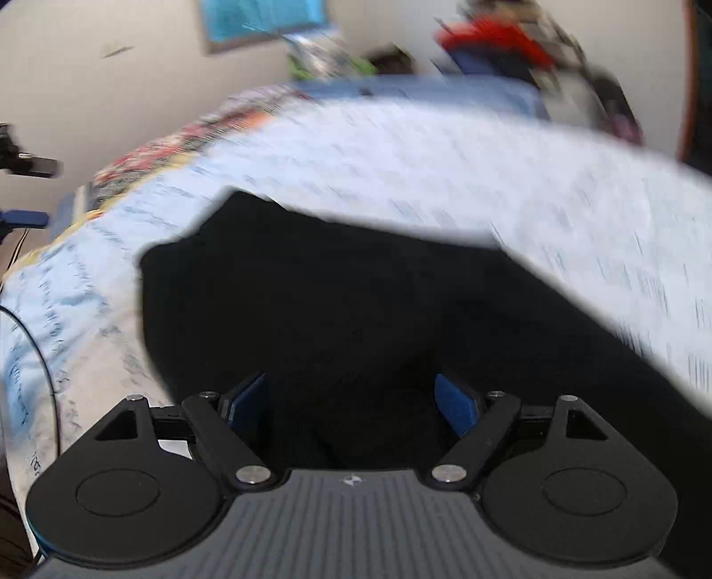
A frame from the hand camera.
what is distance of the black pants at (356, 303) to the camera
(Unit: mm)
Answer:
Its depth is about 226 millimetres.
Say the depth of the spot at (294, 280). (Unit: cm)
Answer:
Maybe 25.4 centimetres.
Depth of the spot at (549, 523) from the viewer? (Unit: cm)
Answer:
4.1 centimetres from the camera.
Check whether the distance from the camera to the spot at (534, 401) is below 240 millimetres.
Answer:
yes
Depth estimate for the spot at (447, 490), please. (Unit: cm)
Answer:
5.4 centimetres, roughly.
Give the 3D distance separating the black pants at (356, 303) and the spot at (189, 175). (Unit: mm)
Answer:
I'd say 583 millimetres.
